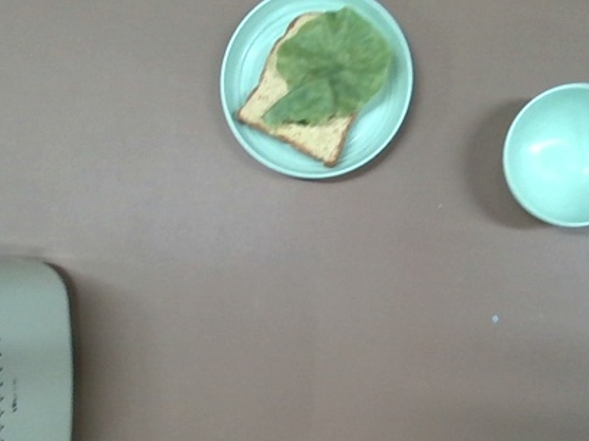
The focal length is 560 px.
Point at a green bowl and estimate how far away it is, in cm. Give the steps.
Position in the image: (578, 144)
Edge pixels: (576, 84), (576, 226)
Span in pixels = 226 − 84 = 142 px
True span ≈ 13.8 cm
Distance from the camera = focal length × true span ÷ span in pixels = 560 × 13.8 ÷ 142 = 54.4 cm
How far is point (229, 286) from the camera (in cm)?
61.8
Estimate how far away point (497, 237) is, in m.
0.592
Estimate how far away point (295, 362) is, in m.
0.617
